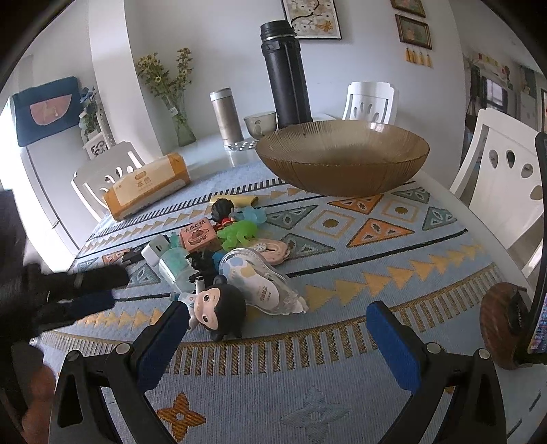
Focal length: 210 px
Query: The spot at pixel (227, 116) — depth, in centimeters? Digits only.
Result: 56
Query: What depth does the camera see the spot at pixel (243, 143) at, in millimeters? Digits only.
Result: 595
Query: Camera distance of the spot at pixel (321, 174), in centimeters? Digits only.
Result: 21
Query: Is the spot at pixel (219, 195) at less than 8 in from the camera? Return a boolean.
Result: false
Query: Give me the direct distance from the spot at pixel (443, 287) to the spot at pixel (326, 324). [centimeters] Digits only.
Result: 12
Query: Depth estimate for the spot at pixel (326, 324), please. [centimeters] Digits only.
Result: 15
